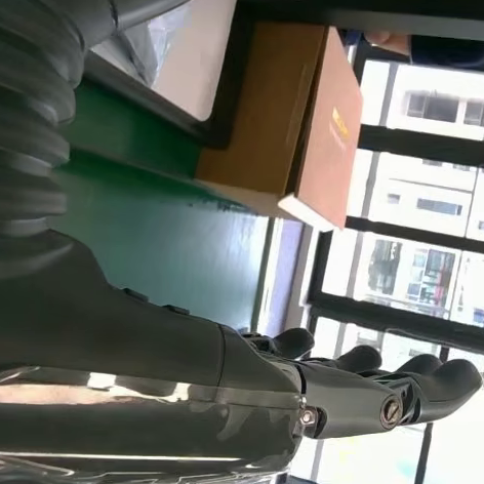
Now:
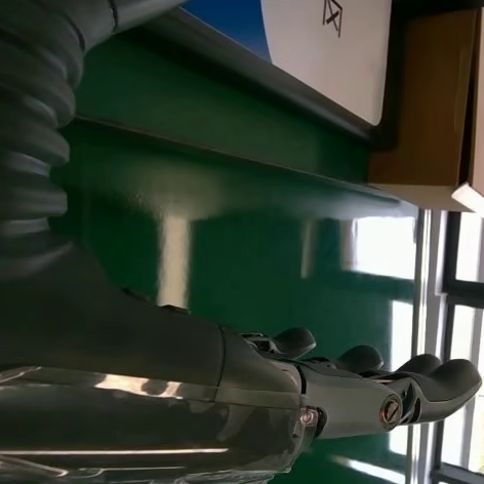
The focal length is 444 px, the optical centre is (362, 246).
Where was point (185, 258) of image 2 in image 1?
out of view
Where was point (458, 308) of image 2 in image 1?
[321, 320]
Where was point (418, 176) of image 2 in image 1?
[247, 181]
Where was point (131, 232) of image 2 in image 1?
out of view
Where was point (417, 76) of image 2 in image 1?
[259, 81]
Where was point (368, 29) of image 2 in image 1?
[202, 21]
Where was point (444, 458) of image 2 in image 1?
[298, 471]
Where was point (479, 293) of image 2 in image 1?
[349, 308]
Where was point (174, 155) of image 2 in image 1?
out of view
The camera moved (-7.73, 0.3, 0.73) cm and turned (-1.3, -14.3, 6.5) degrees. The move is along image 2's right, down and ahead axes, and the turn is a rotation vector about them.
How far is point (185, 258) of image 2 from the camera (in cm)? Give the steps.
In image 1: out of view, so can't triangulate
Estimated depth ≈ 33.8 cm
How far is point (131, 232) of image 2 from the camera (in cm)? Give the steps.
In image 1: out of view, so can't triangulate
Estimated depth ≈ 29.4 cm
